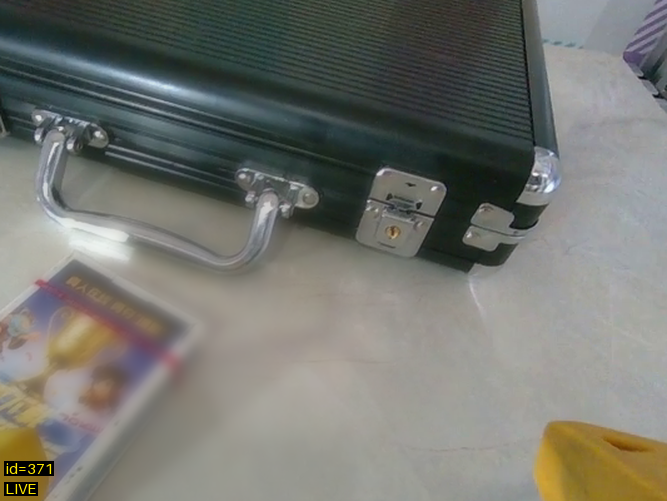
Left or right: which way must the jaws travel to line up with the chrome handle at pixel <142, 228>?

left

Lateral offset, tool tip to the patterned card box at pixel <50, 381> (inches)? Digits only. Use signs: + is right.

-2.9

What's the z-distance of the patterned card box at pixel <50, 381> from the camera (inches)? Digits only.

5.9

